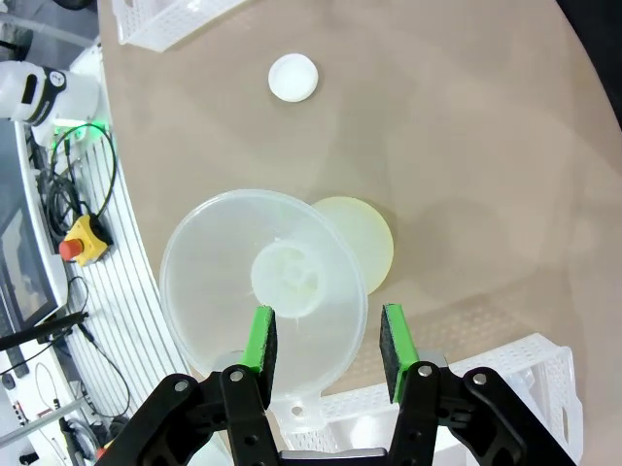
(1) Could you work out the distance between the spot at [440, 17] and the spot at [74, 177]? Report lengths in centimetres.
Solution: Estimated: 76.5 centimeters.
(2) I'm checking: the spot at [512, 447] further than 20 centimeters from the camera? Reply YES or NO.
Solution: NO
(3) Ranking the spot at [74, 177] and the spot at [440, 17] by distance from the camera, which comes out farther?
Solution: That's the spot at [74, 177].
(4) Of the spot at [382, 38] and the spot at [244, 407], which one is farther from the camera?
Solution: the spot at [382, 38]
